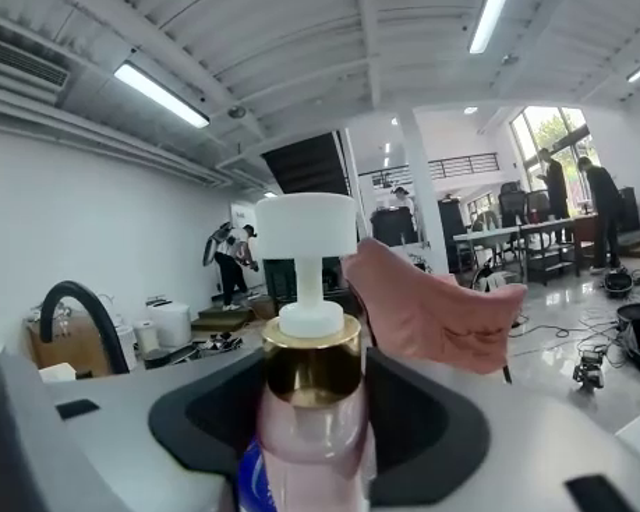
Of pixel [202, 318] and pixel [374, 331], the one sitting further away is pixel [202, 318].
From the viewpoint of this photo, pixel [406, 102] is 2.48 metres away.
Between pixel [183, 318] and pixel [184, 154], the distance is 2.79 metres.
